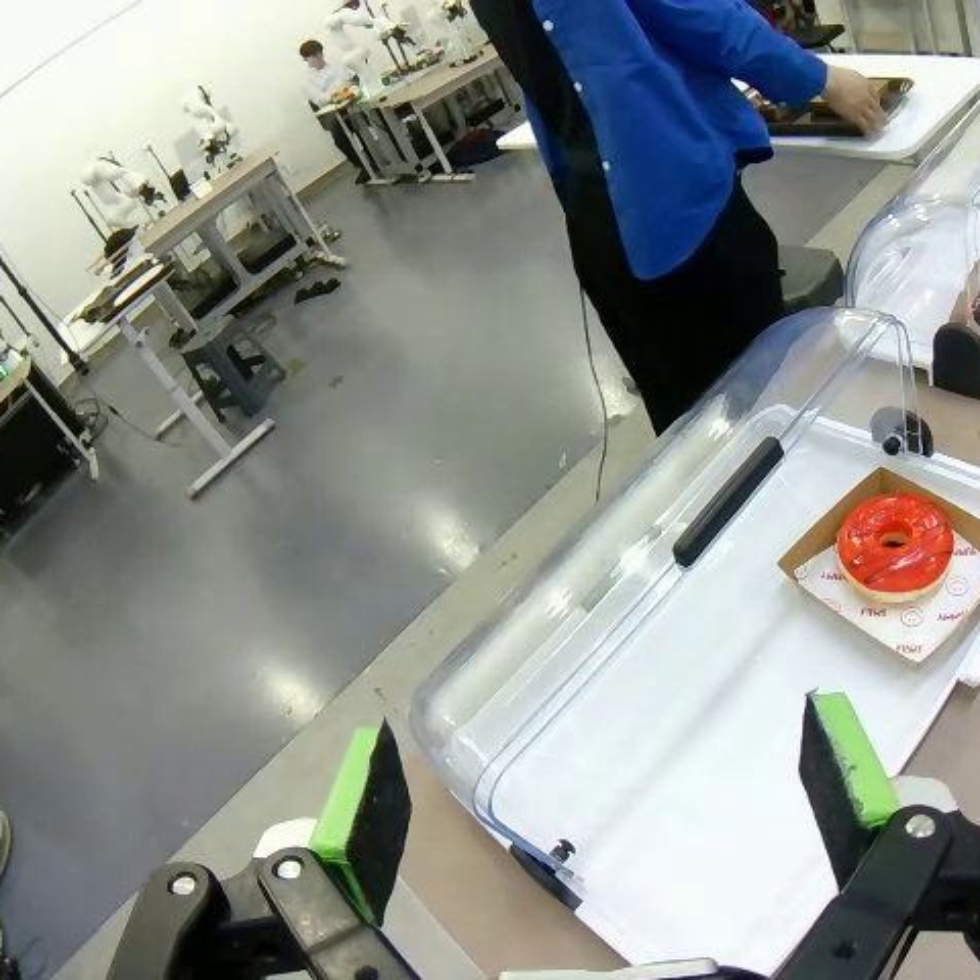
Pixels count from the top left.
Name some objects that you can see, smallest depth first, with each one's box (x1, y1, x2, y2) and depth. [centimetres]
1. red frosted donut: [837, 494, 955, 602]; 51.6 cm
2. black stool: [778, 247, 845, 314]; 169.3 cm
3. black stool: [182, 318, 286, 423]; 321.8 cm

